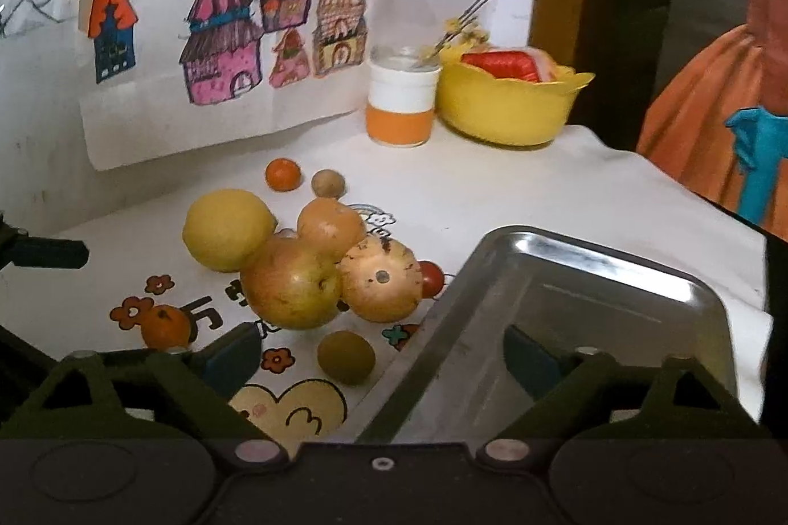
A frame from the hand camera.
Operator: If someone slid the yellow bowl at (x=490, y=109) over to the metal tray at (x=572, y=294), would it travel up or down in the frame?
Robot: down
Operator: To reach the small orange fruit at (x=281, y=176), which vertical direction in the picture must the metal tray at (x=572, y=294) travel?
Robot: up
Operator: Given the small orange fruit at (x=281, y=176), is the white-and-orange cup left or right of it in the image?
Robot: right
Operator: As the camera sees it, how much left or right, up or down, and forward or back does the yellow bowl at (x=490, y=109) need to travel to get to the white-and-orange cup at (x=401, y=83)? Measure in centimetres.
Robot: left by 10.2 cm, up by 1.9 cm, back by 2.4 cm
Operator: The metal tray at (x=572, y=294) is the target. Which way does the white-and-orange cup have to move in the image to reach it, right or left?
Robot: right
Operator: Is the yellow bowl at (x=490, y=109) supposed to come closer to the camera or go farther from the camera to get to the metal tray at (x=572, y=294)?
Robot: closer
Operator: Can you tell me if the white-and-orange cup is too wide for a gripper that opens to 3.7 cm? Write 1 for yes and 0 for no.
Robot: 1
